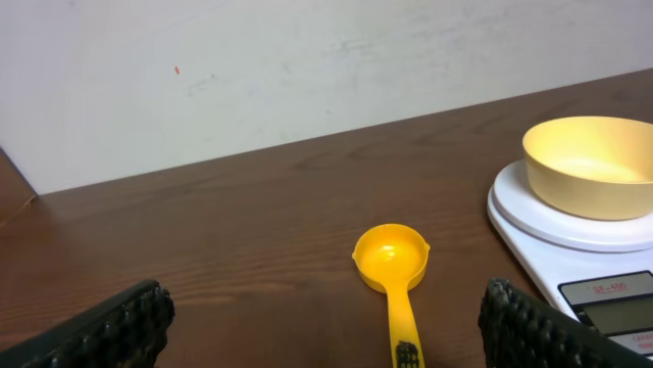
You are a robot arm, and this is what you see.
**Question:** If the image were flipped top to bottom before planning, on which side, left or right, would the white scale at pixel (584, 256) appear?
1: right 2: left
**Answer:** 1

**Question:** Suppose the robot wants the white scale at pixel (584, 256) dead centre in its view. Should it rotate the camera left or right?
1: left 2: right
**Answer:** 2

